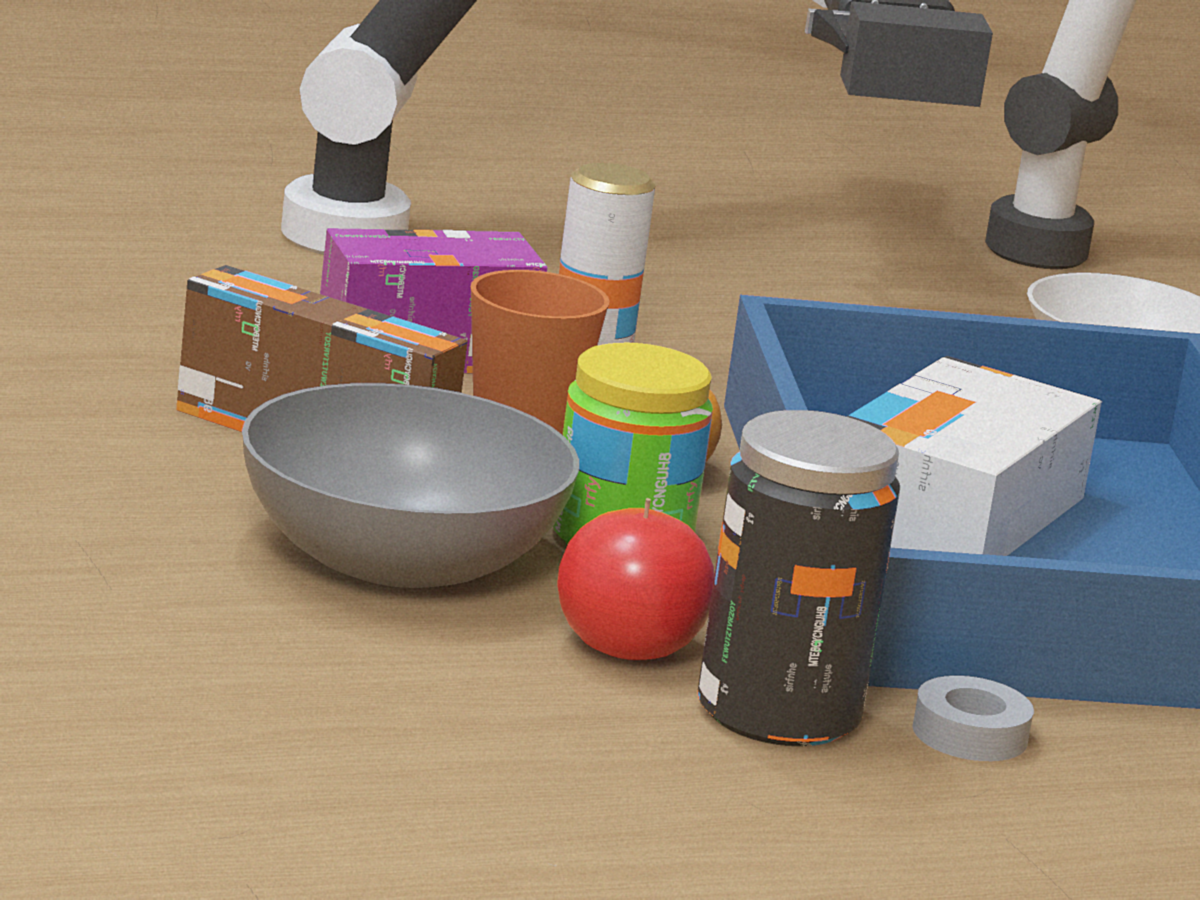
1. Please determine how far apart the jar @ (636,433) and the bowl @ (408,470) are. Report lengths in m. Tell me briefly.
Close to 0.14 m.
2. Please determine how far apart pixel (1049,442) and the box @ (982,456) are. Report lengths in m. Tell me briefly.
Close to 0.06 m.
3. Please determine how far apart pixel (1080,313) and pixel (954,623) are. Report lengths in m. Tell me briefly.
Close to 0.62 m.
4. Please determine how far apart pixel (733,535) and pixel (1159,266) are. Report lengths in m. Tell me briefly.
Close to 0.94 m.
5. Please determine how far apart pixel (1067,310) and pixel (743,865) are. Report lengths in m. Tell me briefly.
Close to 0.86 m.
6. Tell me the distance from the camera to pixel (1080,313). Report lengths in m. Tell me briefly.
2.45 m from the camera.
7. Which is at a greater distance from the camera, pixel (743,865) or the jar @ (636,433)? Tell me briefly.
The jar @ (636,433) is the more distant one.
